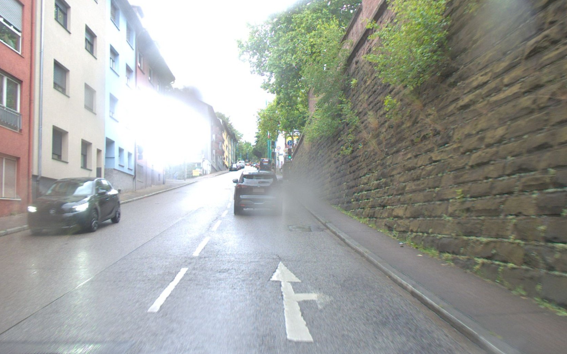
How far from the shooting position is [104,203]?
49.6ft

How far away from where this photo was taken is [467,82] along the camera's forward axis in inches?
403

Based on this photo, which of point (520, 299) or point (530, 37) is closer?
point (520, 299)

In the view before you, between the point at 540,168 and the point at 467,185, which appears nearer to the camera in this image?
the point at 540,168

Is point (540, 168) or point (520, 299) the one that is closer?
point (520, 299)

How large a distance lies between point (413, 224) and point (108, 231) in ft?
26.2

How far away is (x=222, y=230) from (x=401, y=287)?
26.6 ft

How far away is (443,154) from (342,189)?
37.8ft

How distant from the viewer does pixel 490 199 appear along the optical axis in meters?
8.43

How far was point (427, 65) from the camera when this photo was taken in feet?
39.1

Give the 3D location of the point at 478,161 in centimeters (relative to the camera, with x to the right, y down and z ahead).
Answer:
(314, -24, 896)

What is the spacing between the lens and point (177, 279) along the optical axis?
8.16m

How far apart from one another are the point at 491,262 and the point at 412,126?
6.02 meters

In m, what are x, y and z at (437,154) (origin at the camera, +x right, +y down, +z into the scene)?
(3.08, -0.43, 11.10)

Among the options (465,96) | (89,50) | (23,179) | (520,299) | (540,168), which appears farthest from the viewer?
(89,50)

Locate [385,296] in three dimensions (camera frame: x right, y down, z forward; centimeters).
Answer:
(133, 149, 725)

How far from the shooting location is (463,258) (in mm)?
8697

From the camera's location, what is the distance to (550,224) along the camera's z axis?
660 centimetres

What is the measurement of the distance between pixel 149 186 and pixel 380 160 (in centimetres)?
3026

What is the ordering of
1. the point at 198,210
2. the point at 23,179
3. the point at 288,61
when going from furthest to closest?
1. the point at 288,61
2. the point at 198,210
3. the point at 23,179

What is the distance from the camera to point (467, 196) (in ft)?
30.5

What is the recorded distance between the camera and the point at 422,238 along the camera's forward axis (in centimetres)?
1103

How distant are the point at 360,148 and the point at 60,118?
12.9 meters
